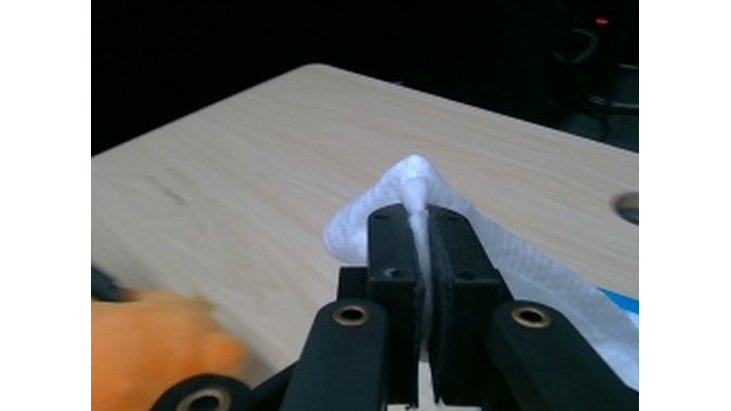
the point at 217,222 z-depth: 43.3 centimeters
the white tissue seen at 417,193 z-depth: 10.5 centimeters
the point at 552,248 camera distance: 35.8 centimeters
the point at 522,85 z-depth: 165.5 centimeters
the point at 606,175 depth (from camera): 42.6 centimeters
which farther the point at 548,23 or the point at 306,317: The point at 548,23
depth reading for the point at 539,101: 166.3 centimeters
